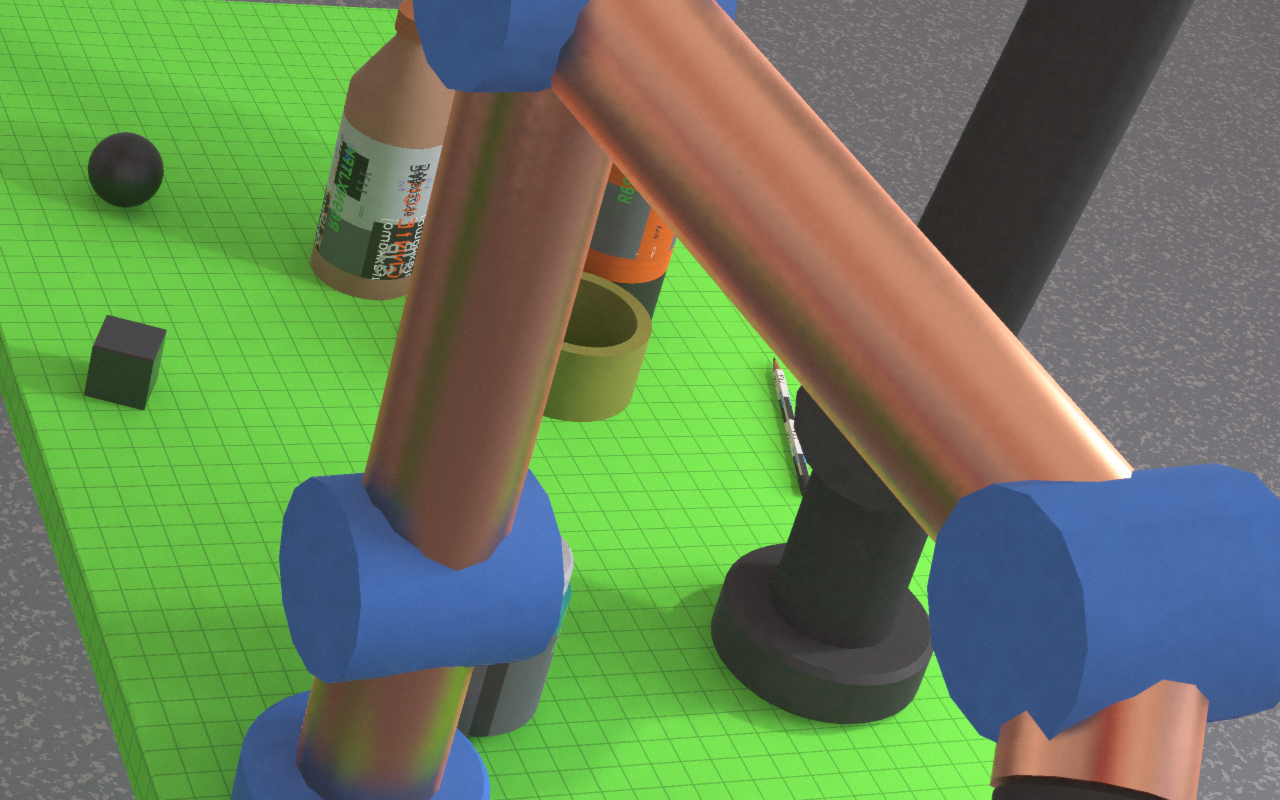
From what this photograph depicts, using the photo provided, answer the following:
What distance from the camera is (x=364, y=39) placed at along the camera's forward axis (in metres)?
2.048

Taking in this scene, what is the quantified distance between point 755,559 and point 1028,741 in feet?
2.011

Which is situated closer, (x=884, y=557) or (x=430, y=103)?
(x=884, y=557)

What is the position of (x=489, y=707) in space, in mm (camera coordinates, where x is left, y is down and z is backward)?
(75, 154, -1441)

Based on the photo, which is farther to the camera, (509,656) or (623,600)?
(623,600)

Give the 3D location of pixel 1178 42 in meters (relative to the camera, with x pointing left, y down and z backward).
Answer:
(-0.745, -0.494, -3.992)

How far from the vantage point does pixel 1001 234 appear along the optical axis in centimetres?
139.2

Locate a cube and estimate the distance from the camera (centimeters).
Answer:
(125, 362), 160.0 centimeters

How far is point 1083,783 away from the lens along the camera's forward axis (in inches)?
38.03

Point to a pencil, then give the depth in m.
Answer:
[788, 426], 1.760 m

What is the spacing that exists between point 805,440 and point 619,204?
1.078ft

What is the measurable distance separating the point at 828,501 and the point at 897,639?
10.3cm

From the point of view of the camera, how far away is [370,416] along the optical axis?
1.668m

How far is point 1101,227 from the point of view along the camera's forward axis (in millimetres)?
3474

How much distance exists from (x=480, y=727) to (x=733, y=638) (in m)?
0.166

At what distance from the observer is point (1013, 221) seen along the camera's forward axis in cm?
138.8

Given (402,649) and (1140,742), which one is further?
(402,649)

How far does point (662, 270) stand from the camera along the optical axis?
179.9cm

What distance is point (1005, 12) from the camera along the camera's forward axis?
3928 millimetres
